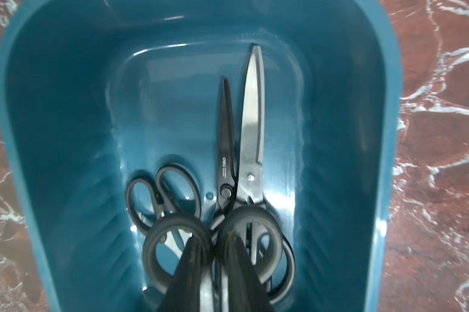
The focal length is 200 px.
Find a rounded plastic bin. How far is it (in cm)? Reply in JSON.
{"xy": [123, 42], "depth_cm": 12.5}
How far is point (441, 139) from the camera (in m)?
0.142
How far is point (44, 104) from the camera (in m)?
0.102
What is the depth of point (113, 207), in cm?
15.3
